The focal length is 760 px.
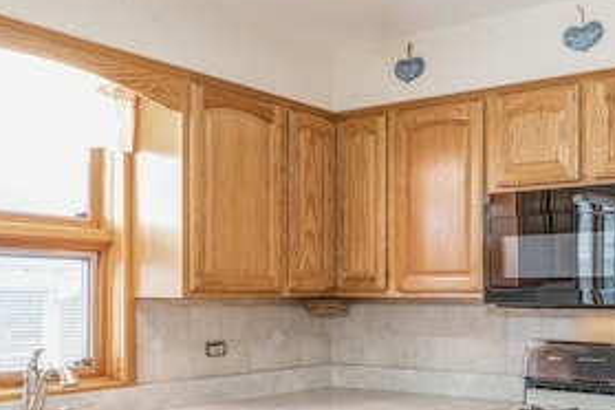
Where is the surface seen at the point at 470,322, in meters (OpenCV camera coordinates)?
(0.69, 0.50, 3.16)

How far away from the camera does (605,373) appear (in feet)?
8.45

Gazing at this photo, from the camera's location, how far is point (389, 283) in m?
3.12

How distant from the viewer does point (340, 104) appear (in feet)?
11.3

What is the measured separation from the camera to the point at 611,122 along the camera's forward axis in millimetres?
2497

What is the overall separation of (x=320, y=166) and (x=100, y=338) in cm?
110

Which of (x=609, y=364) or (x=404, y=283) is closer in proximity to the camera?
(x=609, y=364)

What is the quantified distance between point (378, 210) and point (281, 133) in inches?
19.3

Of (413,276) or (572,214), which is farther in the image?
(413,276)

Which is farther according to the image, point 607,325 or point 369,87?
point 369,87

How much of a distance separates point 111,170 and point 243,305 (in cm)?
74

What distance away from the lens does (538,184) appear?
2.67 metres

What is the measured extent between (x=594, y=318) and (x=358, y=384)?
121cm

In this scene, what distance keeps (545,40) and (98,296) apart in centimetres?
188

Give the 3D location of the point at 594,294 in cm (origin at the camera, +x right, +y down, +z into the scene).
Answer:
(94, 29, 239)

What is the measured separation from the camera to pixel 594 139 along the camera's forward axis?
99.6 inches

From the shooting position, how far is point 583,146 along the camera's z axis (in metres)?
2.56

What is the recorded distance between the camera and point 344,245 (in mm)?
3280

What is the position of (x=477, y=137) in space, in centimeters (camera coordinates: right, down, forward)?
(65, -26, 288)

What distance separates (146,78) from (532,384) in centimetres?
176

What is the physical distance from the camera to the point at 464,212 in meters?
2.90
